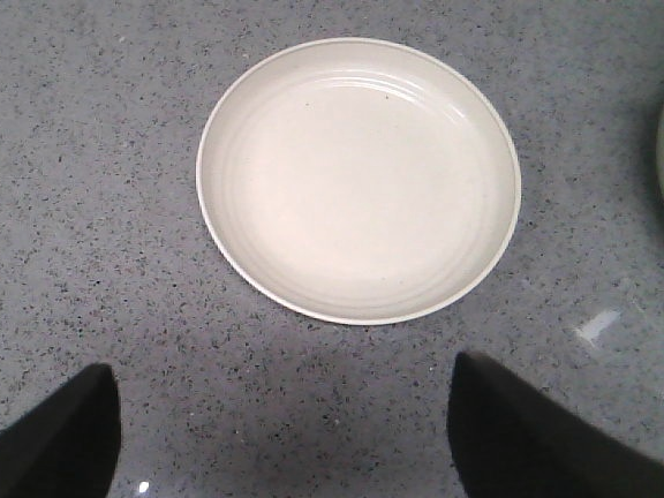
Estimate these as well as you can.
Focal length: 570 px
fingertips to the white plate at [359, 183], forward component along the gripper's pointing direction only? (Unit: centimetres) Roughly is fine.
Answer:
25
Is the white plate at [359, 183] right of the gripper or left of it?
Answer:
right
